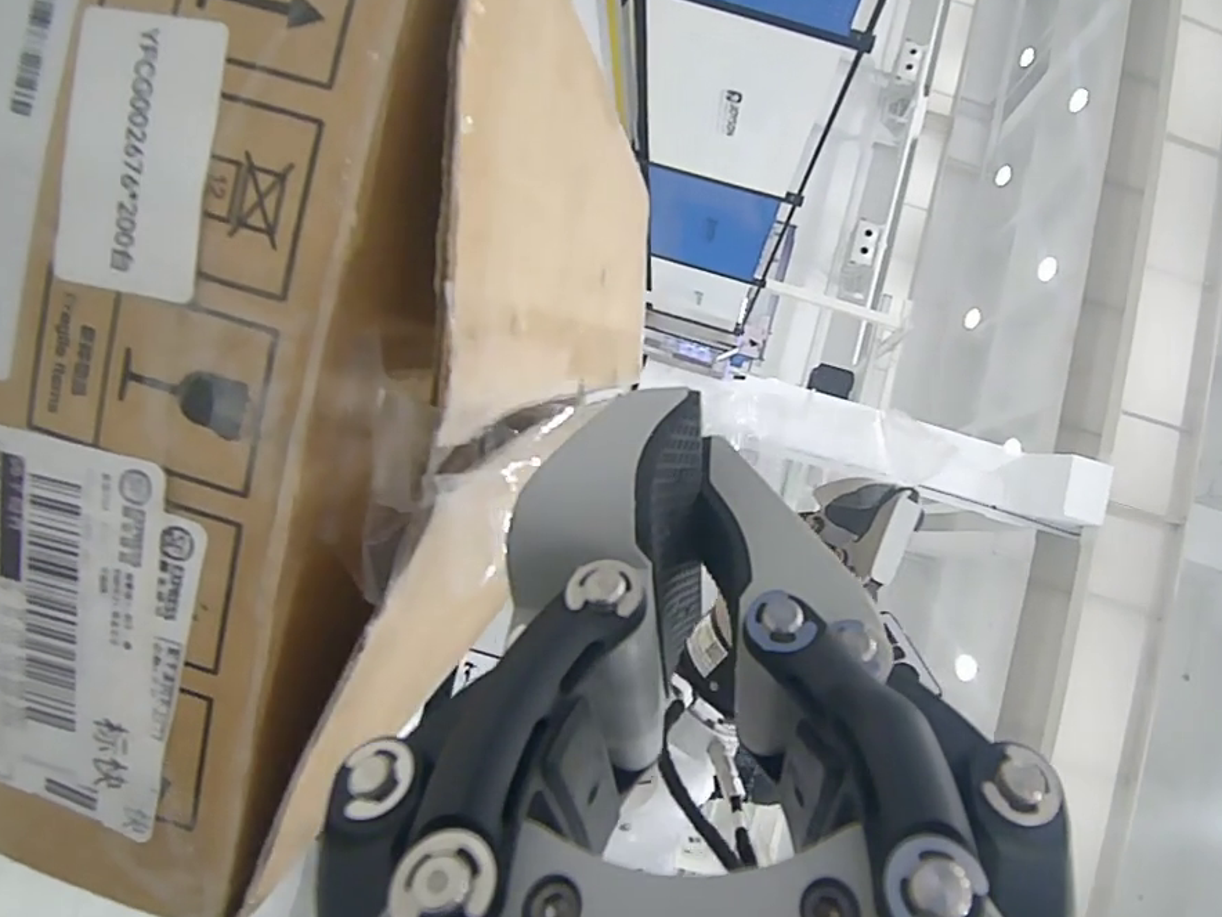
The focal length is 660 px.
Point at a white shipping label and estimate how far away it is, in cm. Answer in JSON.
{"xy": [148, 80], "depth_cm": 11.2}
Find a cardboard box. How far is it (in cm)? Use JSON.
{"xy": [425, 208], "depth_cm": 13.5}
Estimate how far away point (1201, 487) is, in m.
4.695
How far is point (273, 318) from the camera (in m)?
0.118
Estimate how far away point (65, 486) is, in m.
0.123
